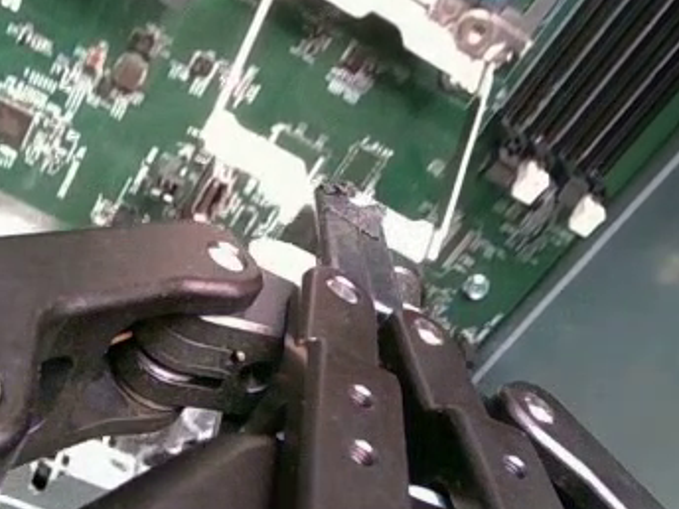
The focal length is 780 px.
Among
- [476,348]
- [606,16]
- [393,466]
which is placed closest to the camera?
[393,466]

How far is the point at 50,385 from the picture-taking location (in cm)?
9.3

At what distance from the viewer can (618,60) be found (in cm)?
21.5

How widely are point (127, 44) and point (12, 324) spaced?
5.68 inches

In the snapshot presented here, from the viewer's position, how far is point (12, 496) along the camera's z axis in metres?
0.174

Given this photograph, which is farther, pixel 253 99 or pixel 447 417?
pixel 253 99

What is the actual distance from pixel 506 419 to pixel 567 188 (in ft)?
0.370

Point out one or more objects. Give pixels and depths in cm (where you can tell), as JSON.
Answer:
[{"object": "motherboard", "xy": [40, 36], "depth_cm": 20.2}, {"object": "thin wire lever", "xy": [247, 48]}]

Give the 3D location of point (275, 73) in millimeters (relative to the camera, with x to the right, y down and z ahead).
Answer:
(-18, -49, 212)

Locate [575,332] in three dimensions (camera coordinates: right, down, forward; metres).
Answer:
(0.068, 0.023, 0.232)

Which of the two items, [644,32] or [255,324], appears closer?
[255,324]

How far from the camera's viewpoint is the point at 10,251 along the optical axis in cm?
8.8

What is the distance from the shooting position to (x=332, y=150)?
8.86 inches

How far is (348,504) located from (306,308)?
0.136ft

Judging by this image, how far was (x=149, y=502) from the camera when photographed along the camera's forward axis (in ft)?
0.228

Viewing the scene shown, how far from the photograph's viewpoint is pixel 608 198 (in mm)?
238

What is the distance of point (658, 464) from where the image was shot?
18.4 centimetres
